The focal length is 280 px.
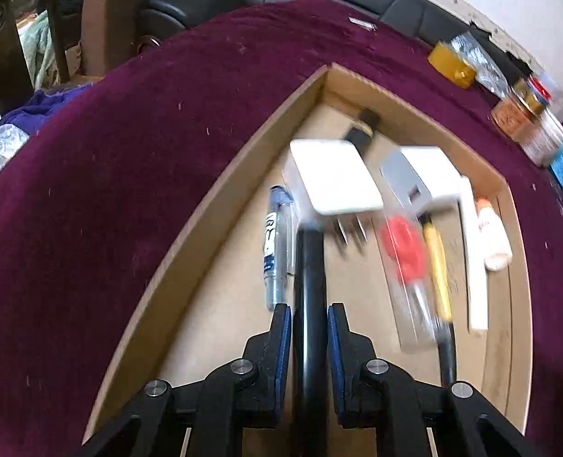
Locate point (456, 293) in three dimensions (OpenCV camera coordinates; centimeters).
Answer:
(12.0, 4.4, 16.3)

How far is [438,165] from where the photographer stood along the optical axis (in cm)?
18.4

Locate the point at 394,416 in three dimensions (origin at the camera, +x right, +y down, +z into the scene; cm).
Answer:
(2.7, 4.7, 5.4)

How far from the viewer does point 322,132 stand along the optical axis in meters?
0.21

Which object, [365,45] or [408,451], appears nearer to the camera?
[408,451]

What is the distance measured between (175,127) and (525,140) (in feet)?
1.95

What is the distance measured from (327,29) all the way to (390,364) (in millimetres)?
444

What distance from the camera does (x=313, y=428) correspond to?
9.1 centimetres

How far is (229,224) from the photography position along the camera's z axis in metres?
0.14

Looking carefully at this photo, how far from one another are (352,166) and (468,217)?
119 mm

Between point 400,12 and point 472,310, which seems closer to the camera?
point 472,310

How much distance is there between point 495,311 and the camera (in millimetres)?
159

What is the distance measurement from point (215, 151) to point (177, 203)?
45mm

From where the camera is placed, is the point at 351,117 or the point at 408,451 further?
the point at 351,117

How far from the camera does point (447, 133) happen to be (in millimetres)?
204

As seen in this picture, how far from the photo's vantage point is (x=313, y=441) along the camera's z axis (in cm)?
8.7

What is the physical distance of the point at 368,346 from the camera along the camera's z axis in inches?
3.50

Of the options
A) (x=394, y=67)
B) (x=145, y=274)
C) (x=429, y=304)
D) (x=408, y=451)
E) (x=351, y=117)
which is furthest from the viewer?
(x=394, y=67)

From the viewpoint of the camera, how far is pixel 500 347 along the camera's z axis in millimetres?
139

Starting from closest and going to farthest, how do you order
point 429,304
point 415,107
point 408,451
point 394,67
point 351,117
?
point 408,451, point 429,304, point 351,117, point 415,107, point 394,67

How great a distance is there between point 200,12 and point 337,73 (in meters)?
1.11

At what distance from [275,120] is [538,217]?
1.292 feet

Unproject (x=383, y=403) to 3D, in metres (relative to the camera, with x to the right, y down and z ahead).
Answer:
(0.027, 0.047, 0.062)
